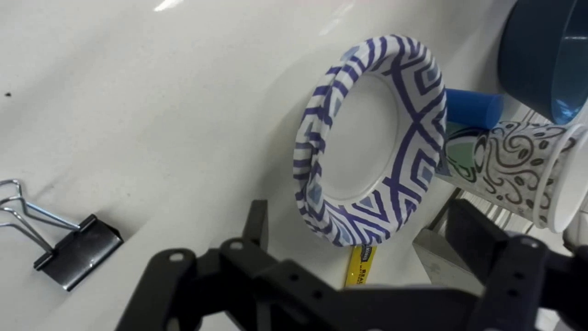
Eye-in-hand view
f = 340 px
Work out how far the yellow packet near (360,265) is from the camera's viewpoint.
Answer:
It's 34.0 cm away.
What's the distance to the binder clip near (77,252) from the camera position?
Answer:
Close to 16.8 cm.
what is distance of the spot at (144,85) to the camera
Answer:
Approximately 17.0 cm.
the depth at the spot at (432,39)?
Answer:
Around 30.3 cm.
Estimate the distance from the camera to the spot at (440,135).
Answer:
Depth: 29.0 cm.
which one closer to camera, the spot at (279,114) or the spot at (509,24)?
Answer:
Pretty sure it's the spot at (279,114).
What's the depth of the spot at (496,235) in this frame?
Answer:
It's about 12.5 cm away.
